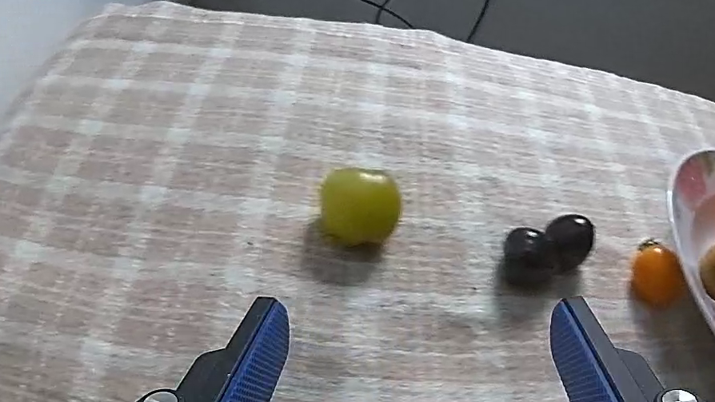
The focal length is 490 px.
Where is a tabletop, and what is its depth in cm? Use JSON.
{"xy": [191, 141], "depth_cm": 21.8}
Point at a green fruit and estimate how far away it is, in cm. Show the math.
Location: (360, 204)
Edges: (318, 208), (402, 208)
Size in the image = 402 − 318 = 84 px
Real size ≈ 3.3 cm
Distance = focal length × real size / size in the image = 490 × 3.3 / 84 = 19.2 cm
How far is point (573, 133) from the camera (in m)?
0.291
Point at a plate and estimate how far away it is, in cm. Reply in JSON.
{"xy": [693, 197], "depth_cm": 23.5}
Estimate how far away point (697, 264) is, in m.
0.209
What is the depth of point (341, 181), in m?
0.192
